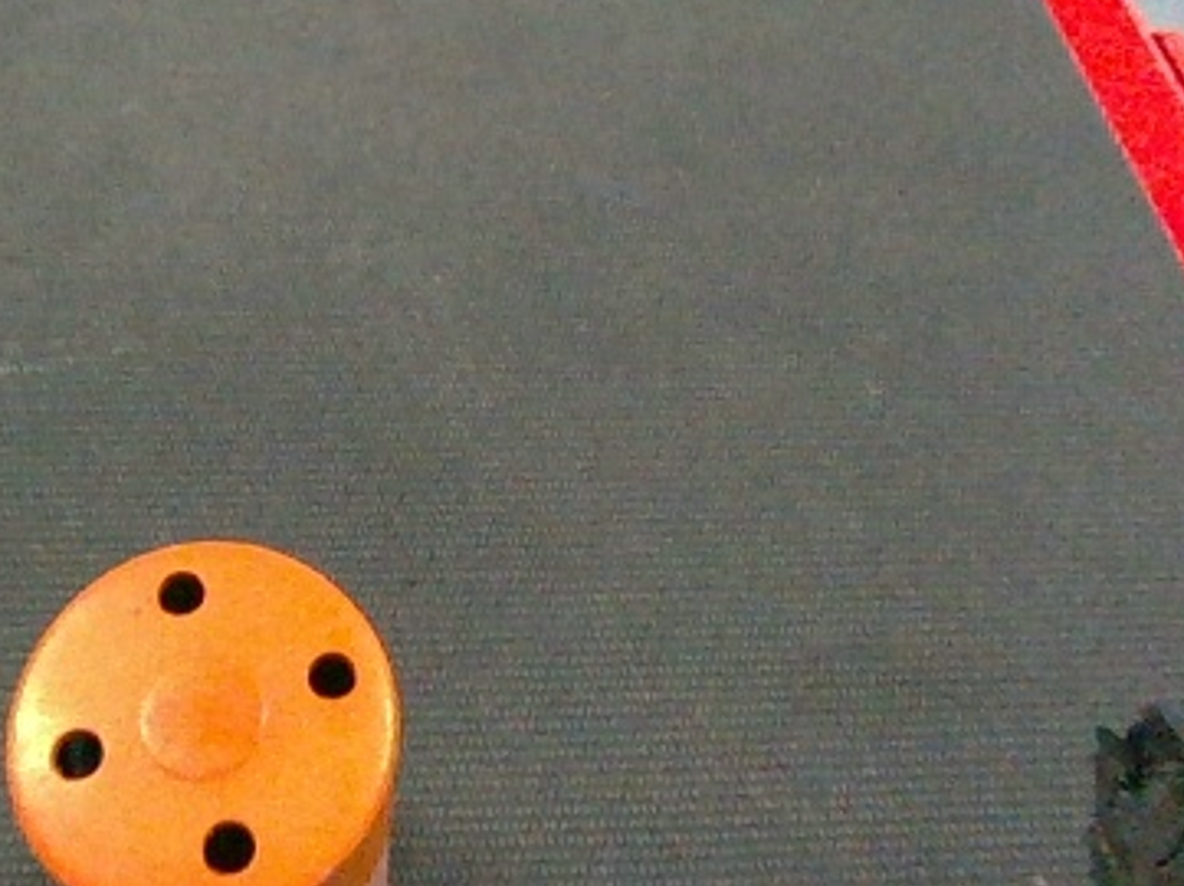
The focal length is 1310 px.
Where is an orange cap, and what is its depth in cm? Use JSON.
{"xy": [204, 707], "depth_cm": 14.1}
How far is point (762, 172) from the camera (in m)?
0.312
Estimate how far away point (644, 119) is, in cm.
32.2
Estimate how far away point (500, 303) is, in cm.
28.3
